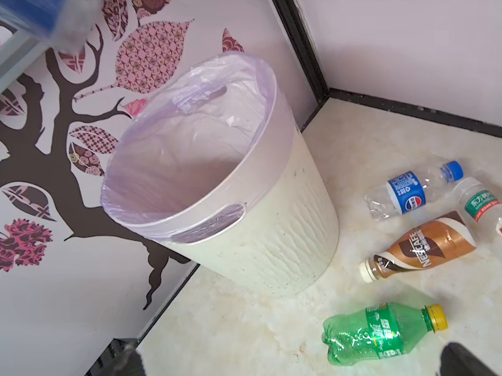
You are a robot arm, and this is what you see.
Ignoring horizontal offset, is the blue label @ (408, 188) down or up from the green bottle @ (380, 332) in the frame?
up
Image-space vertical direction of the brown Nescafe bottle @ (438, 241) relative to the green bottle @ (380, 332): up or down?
up
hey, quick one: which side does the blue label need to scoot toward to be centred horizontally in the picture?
left
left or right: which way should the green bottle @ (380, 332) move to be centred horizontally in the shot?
left
